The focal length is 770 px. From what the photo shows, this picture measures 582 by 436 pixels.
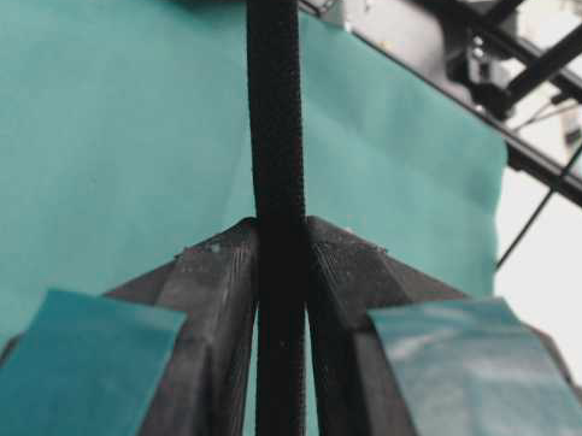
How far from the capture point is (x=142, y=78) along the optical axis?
51.8cm

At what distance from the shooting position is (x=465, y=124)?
75.7 centimetres

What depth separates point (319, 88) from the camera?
64.7 cm

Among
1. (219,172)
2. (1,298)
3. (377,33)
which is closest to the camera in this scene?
(1,298)

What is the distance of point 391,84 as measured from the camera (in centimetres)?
71.3

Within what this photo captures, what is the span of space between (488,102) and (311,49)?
29.5cm

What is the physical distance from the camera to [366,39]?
75.3 centimetres

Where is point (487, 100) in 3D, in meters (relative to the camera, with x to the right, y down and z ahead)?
(0.223, -0.134, 0.881)

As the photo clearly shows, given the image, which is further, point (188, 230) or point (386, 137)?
point (386, 137)

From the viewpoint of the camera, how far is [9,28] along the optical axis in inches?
18.47

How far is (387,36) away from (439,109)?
11.4 centimetres

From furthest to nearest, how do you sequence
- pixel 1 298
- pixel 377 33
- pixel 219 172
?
1. pixel 377 33
2. pixel 219 172
3. pixel 1 298

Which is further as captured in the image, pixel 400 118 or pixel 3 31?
pixel 400 118

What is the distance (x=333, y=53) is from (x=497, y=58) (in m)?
0.348

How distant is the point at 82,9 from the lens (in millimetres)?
519

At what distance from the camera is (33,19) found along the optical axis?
19.12 inches

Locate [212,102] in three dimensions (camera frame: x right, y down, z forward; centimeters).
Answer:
(-5.6, -8.3, 54.9)

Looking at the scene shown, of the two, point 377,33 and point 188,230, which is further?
point 377,33

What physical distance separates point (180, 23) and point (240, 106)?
0.264 ft

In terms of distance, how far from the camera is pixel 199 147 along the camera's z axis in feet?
1.687

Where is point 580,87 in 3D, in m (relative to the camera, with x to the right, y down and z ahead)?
(0.382, -0.173, 1.027)

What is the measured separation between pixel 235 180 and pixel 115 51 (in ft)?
0.395

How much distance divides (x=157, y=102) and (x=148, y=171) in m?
0.062
